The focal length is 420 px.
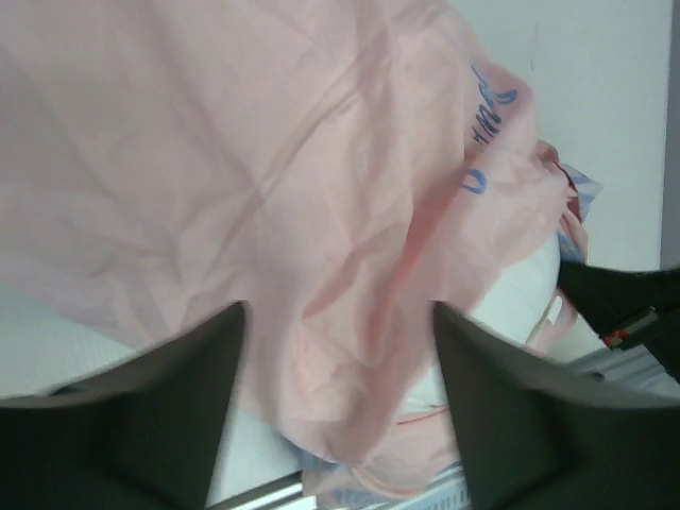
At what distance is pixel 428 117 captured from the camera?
0.801 feet

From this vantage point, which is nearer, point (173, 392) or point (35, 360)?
point (173, 392)

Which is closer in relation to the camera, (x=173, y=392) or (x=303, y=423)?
(x=173, y=392)

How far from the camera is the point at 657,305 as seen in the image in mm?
359

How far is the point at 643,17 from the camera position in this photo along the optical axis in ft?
1.930

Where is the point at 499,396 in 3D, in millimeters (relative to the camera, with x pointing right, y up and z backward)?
(32, -26, -81)

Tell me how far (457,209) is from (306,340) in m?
0.121

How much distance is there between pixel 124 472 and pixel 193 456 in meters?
0.029

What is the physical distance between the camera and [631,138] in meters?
0.612

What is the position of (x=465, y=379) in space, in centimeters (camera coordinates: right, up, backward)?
(3.2, -2.9, -10.3)

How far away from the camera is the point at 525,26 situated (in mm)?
501

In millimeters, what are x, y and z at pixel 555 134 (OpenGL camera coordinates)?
(286, 167, -540)

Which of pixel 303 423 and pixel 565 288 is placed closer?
pixel 303 423

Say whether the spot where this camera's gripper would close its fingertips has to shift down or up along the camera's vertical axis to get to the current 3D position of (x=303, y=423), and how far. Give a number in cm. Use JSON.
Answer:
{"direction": "down", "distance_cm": 8.0}

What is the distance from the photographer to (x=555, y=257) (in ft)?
1.125

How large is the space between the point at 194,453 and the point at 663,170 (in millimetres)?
817

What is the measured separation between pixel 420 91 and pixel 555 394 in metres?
0.208

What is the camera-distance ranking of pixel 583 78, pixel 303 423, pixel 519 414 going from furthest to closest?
pixel 583 78 → pixel 303 423 → pixel 519 414

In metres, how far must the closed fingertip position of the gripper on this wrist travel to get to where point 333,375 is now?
0.122

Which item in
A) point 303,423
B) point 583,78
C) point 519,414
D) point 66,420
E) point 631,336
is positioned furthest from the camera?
point 583,78

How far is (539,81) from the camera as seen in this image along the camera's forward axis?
51.9cm

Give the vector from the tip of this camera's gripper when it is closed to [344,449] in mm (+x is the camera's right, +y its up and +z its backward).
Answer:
(7, -102, -115)

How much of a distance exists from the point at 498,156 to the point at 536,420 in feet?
0.774

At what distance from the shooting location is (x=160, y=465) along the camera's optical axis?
77 mm

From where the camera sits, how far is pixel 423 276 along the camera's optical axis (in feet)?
0.837

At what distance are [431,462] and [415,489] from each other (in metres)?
0.041

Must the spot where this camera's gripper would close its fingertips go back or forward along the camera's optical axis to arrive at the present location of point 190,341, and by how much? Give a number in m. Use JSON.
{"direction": "back", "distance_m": 0.044}
